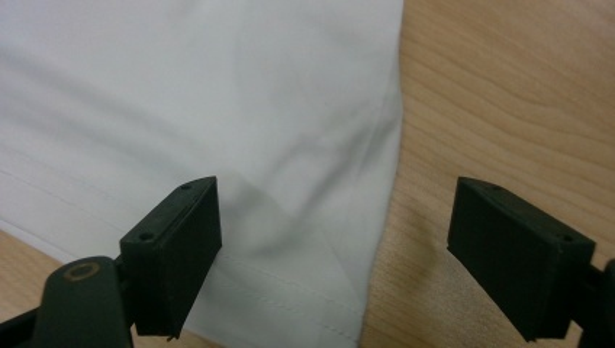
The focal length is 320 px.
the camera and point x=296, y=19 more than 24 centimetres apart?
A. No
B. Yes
A
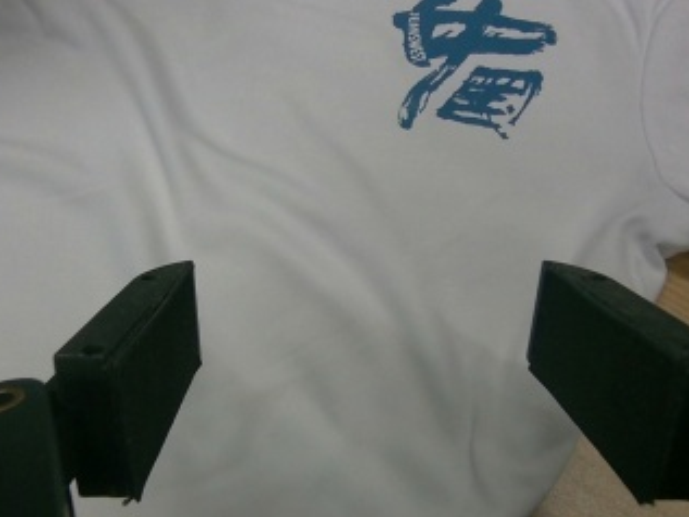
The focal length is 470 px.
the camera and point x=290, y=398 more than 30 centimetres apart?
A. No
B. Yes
A
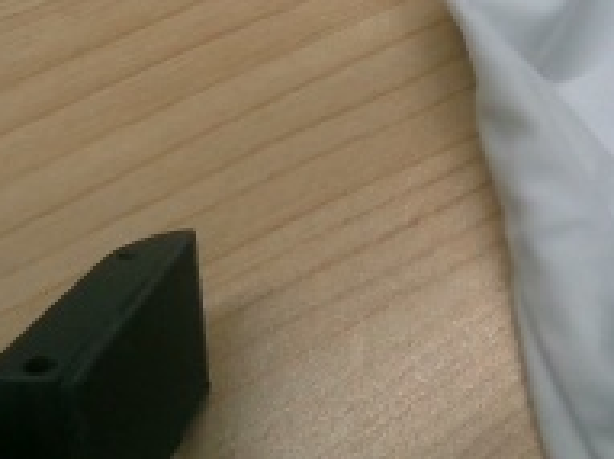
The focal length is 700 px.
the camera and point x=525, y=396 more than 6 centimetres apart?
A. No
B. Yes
B
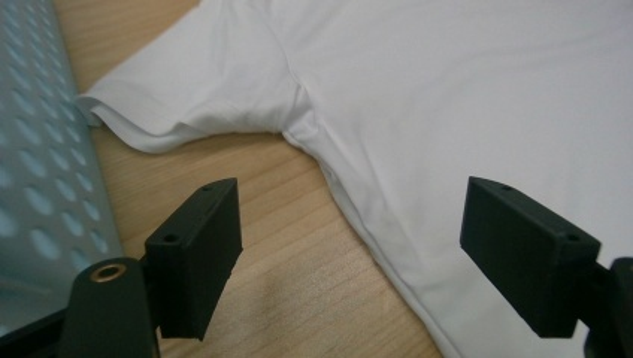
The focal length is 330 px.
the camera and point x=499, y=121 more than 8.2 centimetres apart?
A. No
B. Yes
B
